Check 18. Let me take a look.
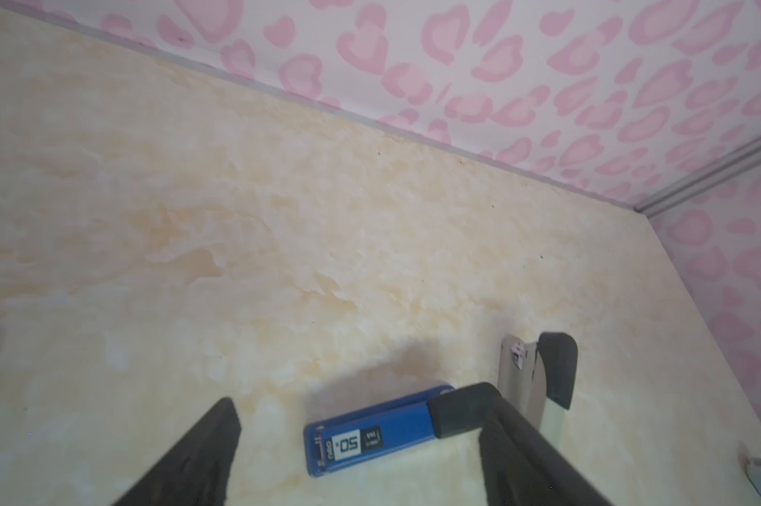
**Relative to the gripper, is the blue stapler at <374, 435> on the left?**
No

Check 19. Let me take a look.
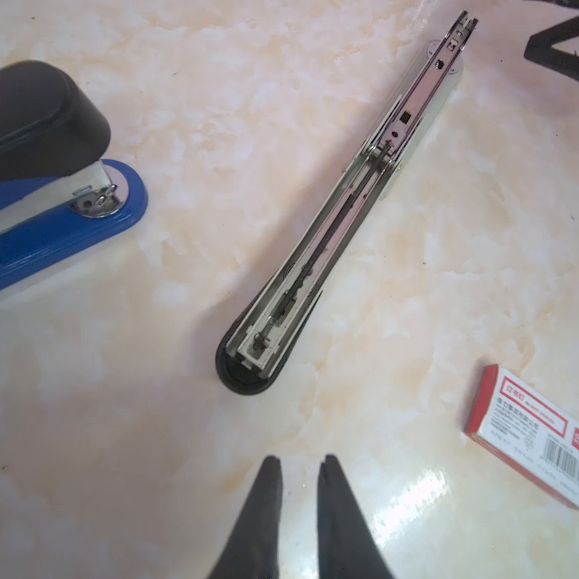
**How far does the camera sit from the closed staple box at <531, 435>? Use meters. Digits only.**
0.172

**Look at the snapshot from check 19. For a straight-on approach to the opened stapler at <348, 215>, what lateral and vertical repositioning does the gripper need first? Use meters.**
right 0.032, then up 0.037

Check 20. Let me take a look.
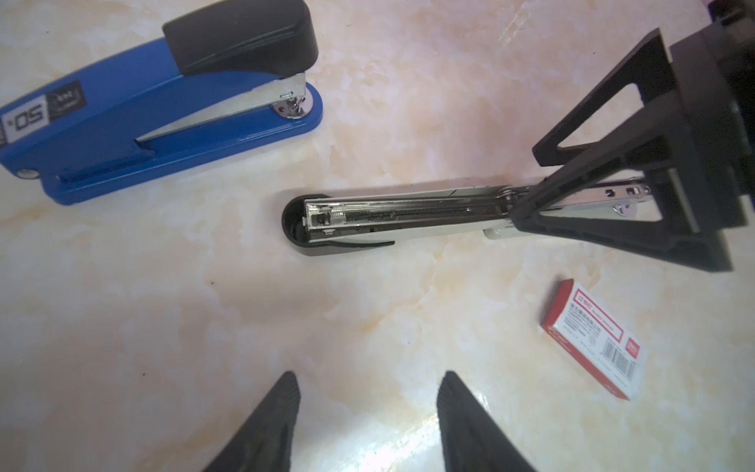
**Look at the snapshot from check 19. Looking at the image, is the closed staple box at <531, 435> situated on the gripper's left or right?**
right

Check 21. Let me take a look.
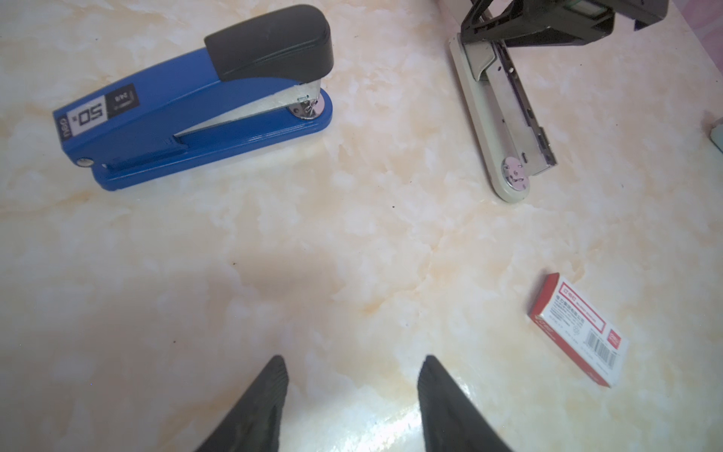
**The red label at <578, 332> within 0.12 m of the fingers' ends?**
No

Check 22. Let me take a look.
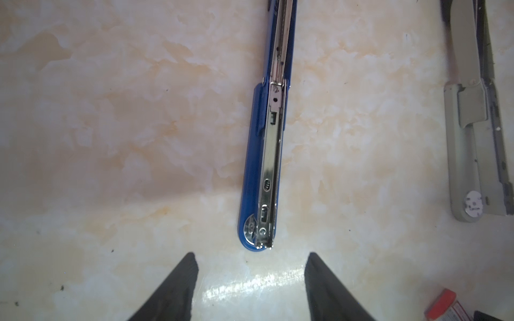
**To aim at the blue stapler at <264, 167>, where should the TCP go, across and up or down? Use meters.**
right 0.014, then up 0.013

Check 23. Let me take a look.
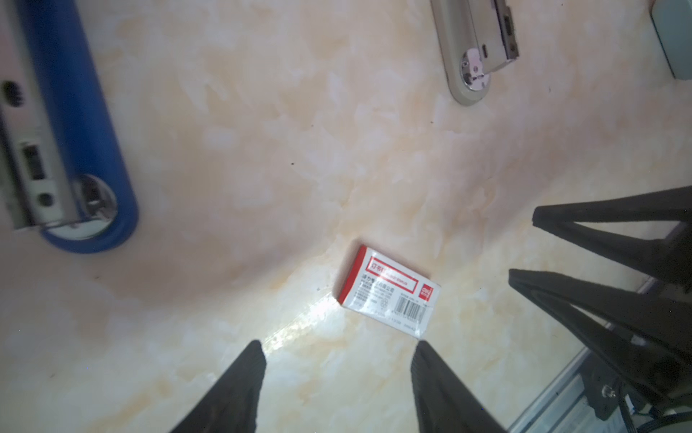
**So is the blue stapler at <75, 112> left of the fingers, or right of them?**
left

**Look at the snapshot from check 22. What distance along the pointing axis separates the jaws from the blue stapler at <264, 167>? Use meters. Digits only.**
0.075

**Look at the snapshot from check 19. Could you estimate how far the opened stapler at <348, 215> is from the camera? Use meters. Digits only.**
0.196

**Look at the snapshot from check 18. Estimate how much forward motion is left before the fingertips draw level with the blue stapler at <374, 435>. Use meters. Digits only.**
0.078

